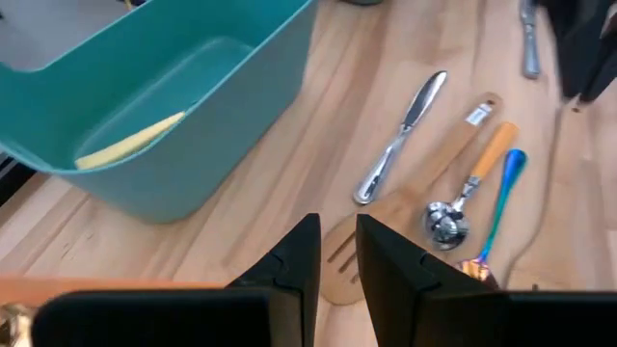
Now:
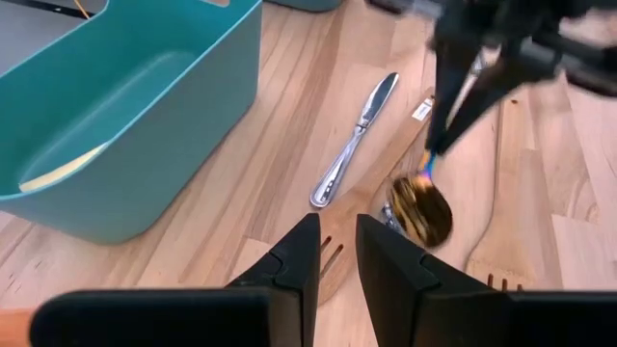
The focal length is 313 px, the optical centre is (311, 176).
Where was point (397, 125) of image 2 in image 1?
[447, 126]
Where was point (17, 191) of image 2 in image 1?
[73, 167]
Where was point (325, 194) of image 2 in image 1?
[369, 191]
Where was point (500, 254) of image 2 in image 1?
[550, 267]
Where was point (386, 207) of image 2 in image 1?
[432, 210]
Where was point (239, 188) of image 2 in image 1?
[282, 178]
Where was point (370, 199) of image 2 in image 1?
[417, 199]
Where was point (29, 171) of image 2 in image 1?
[83, 147]
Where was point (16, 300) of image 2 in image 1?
[72, 268]
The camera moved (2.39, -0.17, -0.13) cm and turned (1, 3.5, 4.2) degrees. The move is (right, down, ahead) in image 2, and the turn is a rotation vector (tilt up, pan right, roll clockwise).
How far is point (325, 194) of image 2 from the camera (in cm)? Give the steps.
Match in image 1: (369, 191)
Lens distortion: small
Without the rotation = (369, 191) rotated by (-1, -3.5, -4.2) degrees = (351, 193)
Disparity in x = 351 - 325 = 26 px
Pixels from centre = 351 - 311 = 40 px
Depth = (focal length * move right - pixels from centre * move ahead) / disparity = (313 * 2.39 - 40 * (-0.13)) / 26 = (748.07 - (-5.2)) / 26 = 753.27 / 26 = 29.0 cm
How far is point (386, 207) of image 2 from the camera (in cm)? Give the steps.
Match in image 1: (432, 210)
Lens distortion: small
Without the rotation = (432, 210) rotated by (-1, -3.5, -4.2) degrees = (413, 207)
Disparity in x = 413 - 386 = 27 px
Pixels from centre = 413 - 311 = 102 px
Depth = (focal length * move right - pixels from centre * move ahead) / disparity = (313 * 2.39 - 102 * (-0.13)) / 27 = (748.07 - (-13.26)) / 27 = 761.33 / 27 = 28.2 cm
